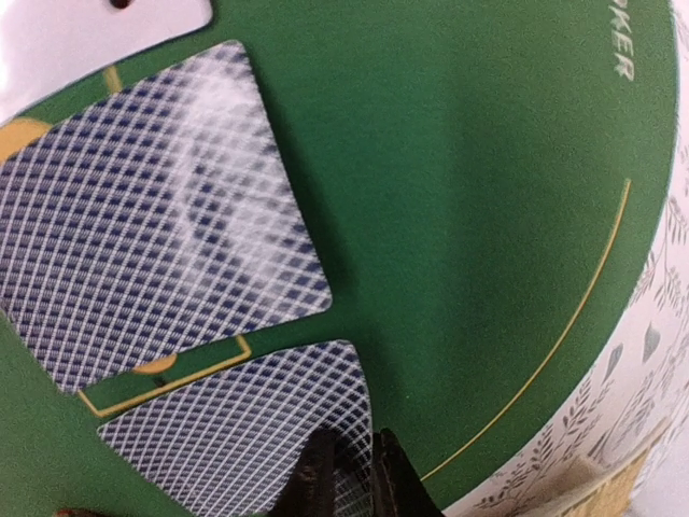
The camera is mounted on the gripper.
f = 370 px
What's the camera depth reading for the green mat at (463, 215), in centimetres?

About 9.4 centimetres from the camera.

Can you estimate how far the face-down card at (215, 436) is from the green mat at (463, 215), in centimetres?

Just about 9.3 centimetres.

which is deeper the face-down card at (215, 436) or the point at (104, 70)

The face-down card at (215, 436) is farther.

What's the distance from my viewpoint to the point at (401, 182), in centimetres?

It's 8.6 centimetres away.

Depth to the point at (558, 489), please. (Unit: centimetres)

I'd say 17.1 centimetres.

